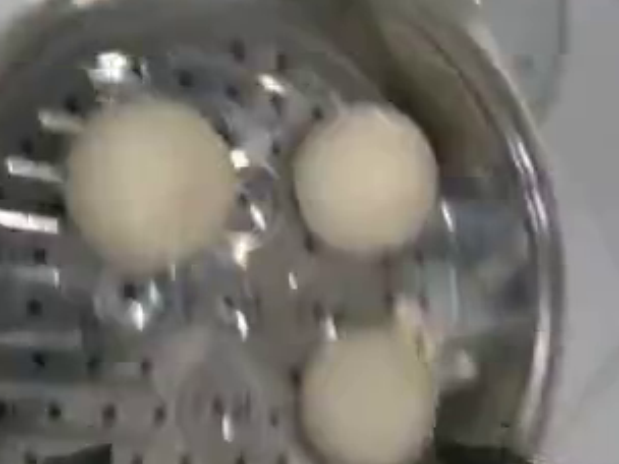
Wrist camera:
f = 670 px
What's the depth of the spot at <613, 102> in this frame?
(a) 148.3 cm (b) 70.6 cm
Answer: b
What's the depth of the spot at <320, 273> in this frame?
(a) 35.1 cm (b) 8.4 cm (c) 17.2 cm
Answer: a
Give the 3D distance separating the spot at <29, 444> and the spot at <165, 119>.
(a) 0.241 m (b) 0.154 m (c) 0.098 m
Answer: b
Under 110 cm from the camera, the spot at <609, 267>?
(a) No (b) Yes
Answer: b
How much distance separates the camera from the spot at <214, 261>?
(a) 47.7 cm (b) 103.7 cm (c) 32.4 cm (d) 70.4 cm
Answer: c
